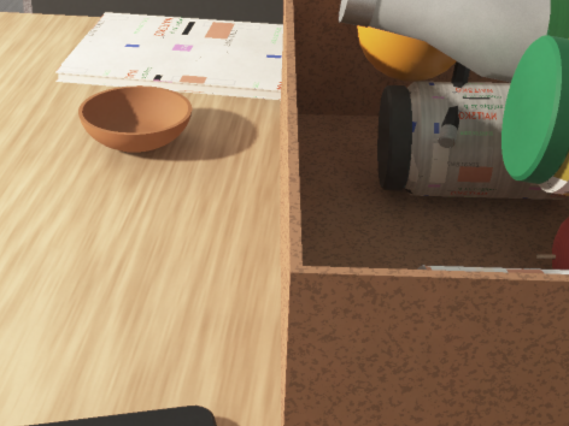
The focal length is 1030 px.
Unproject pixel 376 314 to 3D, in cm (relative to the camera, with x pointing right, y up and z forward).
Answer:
(3.9, -4.3, 44.0)

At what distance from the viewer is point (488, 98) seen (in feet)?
2.236

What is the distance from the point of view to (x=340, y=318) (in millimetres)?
441

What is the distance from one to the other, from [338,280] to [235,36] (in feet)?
1.835

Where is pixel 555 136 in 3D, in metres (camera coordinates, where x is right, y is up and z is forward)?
(0.139, 0.040, 0.543)

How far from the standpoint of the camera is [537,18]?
609 millimetres

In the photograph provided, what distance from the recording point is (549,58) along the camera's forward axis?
55.8 cm

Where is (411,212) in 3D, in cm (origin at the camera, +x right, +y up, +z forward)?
(8.5, 0.1, 70.2)

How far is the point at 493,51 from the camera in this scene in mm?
615

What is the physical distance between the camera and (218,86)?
0.858m

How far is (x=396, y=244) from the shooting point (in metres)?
0.667

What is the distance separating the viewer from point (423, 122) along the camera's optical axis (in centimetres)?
67.2

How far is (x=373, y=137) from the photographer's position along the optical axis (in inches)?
31.33
